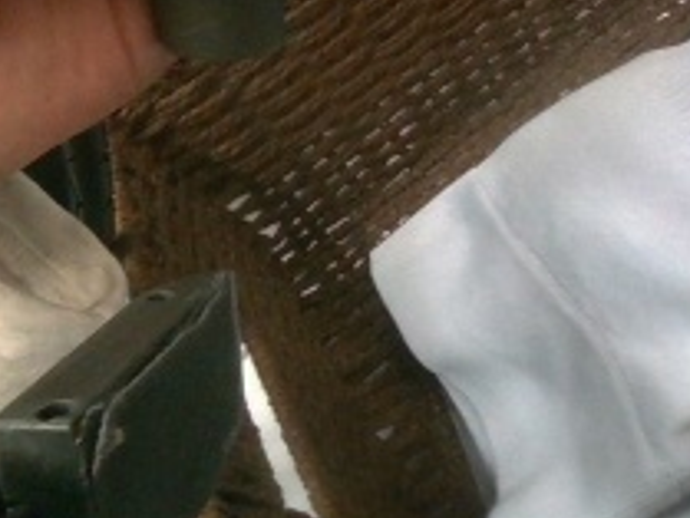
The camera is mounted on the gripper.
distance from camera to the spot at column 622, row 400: 7.2 in
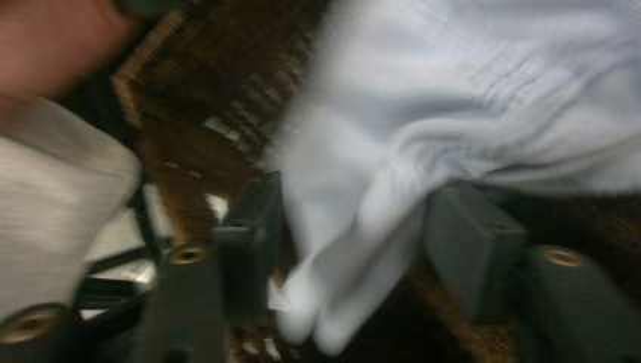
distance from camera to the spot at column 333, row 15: 9.6 in
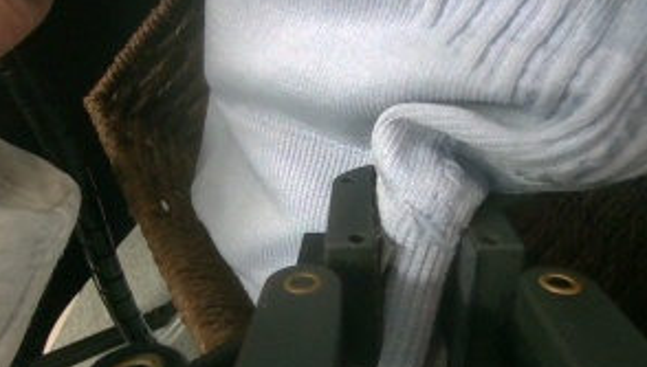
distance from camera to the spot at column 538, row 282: 2.7 in
